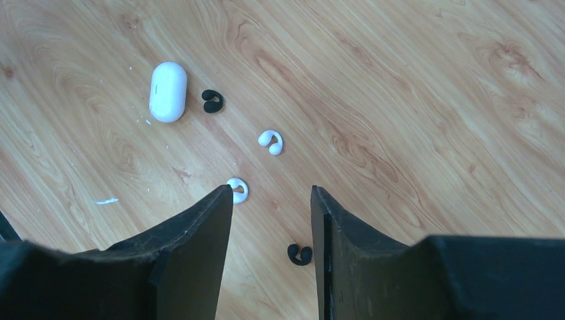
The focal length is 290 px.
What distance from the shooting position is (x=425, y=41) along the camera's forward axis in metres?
0.31

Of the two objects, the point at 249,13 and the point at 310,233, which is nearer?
the point at 310,233

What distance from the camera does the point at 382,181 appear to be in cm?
30.5

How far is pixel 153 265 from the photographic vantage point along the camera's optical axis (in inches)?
2.39

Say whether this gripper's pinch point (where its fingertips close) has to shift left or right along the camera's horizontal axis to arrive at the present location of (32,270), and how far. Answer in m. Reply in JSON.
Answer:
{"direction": "left", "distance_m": 0.025}

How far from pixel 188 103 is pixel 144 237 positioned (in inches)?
10.66

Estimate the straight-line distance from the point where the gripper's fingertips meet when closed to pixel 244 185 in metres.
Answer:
0.17

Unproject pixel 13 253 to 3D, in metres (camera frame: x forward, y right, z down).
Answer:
(0.034, -0.032, 0.011)

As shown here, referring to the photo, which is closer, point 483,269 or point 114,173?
point 483,269

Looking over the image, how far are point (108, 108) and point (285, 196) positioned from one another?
9.33 inches

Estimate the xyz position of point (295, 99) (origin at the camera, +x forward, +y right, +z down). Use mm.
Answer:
(319, 18, -65)

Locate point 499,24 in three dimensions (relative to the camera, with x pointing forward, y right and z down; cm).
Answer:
(30.2, 23.4, -14.3)

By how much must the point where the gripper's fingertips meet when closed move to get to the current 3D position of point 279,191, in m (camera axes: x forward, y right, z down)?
(0.166, 0.006, 0.019)

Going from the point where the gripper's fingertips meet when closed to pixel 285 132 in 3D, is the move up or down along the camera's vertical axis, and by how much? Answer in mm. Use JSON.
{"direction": "up", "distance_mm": 47}

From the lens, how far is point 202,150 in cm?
32.7

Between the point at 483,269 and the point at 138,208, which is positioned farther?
the point at 138,208

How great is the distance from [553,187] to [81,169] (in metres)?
0.52

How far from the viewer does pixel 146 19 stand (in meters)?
0.34

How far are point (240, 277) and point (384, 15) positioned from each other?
32.9 cm

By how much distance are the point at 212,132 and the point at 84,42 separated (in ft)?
0.66

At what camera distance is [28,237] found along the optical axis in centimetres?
34.2

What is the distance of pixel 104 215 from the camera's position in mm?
334

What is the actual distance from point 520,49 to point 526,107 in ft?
0.20

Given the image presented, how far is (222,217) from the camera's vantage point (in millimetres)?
125

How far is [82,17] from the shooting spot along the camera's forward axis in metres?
0.35
